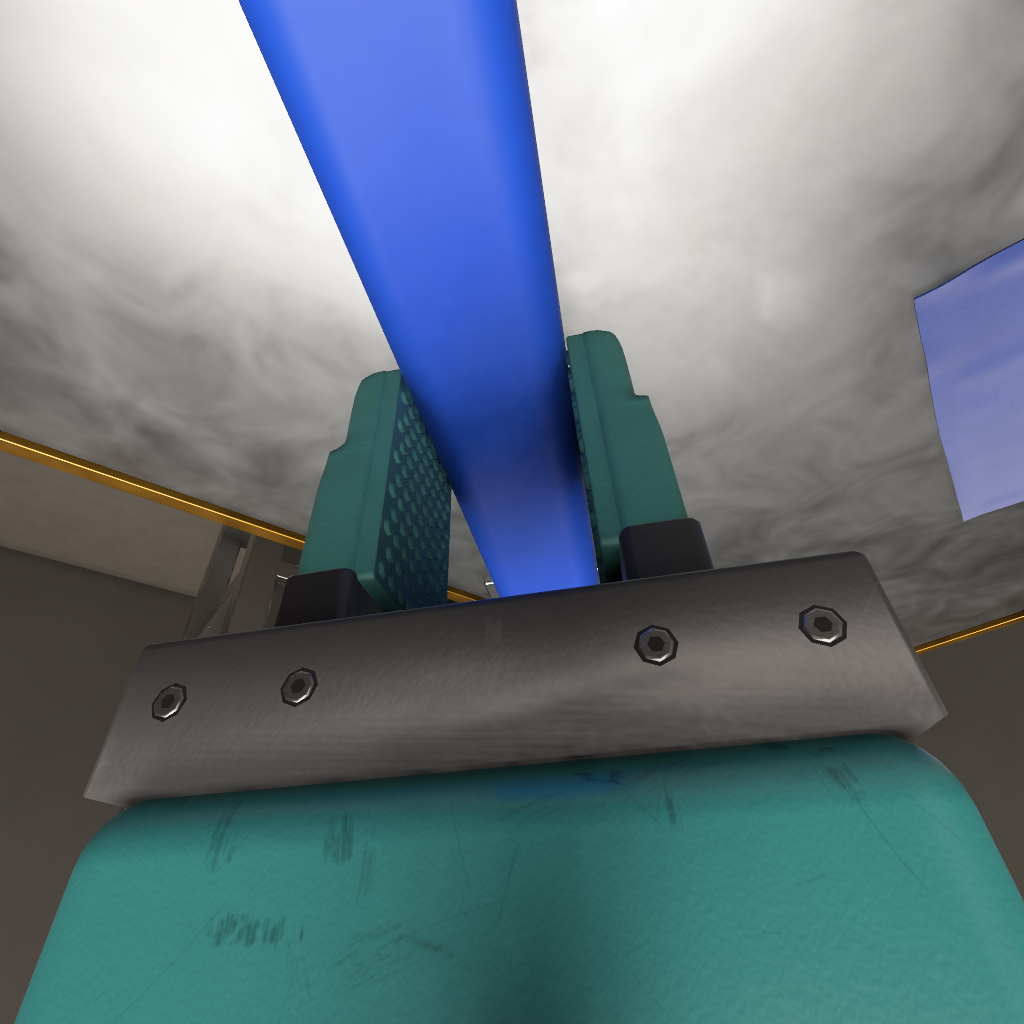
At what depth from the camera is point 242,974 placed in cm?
5.0

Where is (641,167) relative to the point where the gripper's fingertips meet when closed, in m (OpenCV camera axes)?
(0.054, -0.116, 0.092)

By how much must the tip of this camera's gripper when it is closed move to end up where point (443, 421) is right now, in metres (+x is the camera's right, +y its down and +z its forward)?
(-0.012, 0.003, -0.013)

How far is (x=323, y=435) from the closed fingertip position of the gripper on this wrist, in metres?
0.231

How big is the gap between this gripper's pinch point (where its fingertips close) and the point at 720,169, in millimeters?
173

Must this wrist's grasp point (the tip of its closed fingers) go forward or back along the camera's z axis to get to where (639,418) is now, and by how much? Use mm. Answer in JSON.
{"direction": "back", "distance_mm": 36}

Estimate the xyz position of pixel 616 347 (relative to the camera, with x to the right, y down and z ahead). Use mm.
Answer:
(20, -32, 107)

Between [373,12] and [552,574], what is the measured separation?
130 millimetres

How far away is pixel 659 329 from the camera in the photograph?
0.281 metres

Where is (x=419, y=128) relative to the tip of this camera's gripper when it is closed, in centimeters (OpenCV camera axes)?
(-1.0, -2.9, -5.5)

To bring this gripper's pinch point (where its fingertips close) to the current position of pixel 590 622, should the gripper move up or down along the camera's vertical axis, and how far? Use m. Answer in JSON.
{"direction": "down", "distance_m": 0.035}

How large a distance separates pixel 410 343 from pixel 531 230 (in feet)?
0.095

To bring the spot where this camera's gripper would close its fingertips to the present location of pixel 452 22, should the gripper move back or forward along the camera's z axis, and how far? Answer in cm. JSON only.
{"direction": "back", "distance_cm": 6.4}

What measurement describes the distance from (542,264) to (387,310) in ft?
0.091

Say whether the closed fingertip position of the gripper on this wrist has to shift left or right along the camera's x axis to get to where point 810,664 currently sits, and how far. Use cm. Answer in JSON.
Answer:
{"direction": "right", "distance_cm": 3.4}

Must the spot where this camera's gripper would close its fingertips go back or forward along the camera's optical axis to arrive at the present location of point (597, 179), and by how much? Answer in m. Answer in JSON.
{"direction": "forward", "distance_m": 0.095}

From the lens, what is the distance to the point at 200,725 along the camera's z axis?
6.7cm

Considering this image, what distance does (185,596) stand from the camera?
1.969m

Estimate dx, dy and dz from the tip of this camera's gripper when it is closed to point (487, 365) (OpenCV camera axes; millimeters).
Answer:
(-2, -6, -25)

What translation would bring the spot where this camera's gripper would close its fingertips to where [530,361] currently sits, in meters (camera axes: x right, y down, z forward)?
(0.006, -0.006, -0.025)
